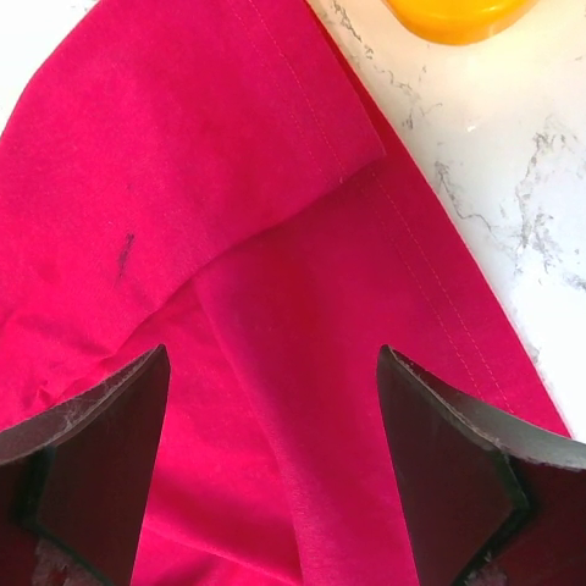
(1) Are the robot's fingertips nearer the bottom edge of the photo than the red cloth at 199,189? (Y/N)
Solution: Y
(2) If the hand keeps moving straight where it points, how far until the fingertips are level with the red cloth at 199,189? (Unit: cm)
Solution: 6.2 cm
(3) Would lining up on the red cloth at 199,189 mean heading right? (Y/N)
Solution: N
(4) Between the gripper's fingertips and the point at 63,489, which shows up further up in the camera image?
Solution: the gripper's fingertips
